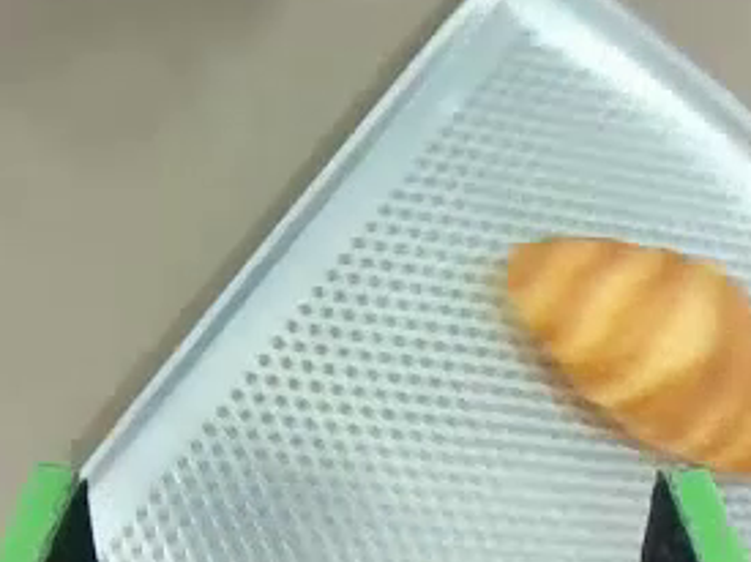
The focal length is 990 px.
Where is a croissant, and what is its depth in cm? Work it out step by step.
Pixel: (654, 334)
Opposite edges: (633, 438), (693, 259)
Size in pixels = sqrt((693 - 633)^2 + (438 - 259)^2) = 189 px
Physical size ≈ 6.9 cm
Distance from the camera = focal length * physical size / size in pixels = 990 * 6.9 / 189 = 36.1 cm
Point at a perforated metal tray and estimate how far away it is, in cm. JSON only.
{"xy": [356, 451], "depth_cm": 36.1}
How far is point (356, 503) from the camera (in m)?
0.357
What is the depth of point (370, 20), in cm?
39.4
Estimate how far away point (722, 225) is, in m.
0.399
